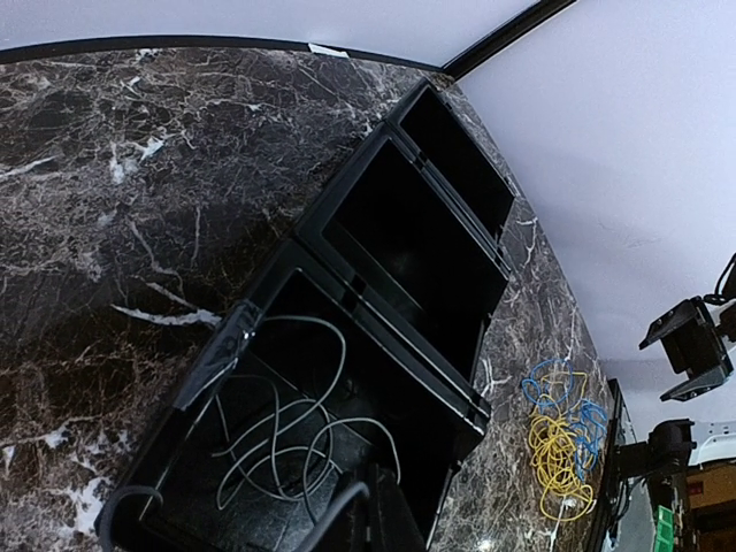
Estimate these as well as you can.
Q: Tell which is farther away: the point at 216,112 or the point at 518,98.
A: The point at 518,98.
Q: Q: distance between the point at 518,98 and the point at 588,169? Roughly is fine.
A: Approx. 188 mm.
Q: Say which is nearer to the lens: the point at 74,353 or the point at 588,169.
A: The point at 74,353.
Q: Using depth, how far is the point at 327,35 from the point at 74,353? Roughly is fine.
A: Approx. 409 mm.
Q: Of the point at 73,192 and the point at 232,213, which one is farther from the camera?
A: The point at 232,213.
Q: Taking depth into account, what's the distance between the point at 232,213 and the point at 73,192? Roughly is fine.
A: Approx. 96 mm.
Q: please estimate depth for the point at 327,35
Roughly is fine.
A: Approx. 392 mm.
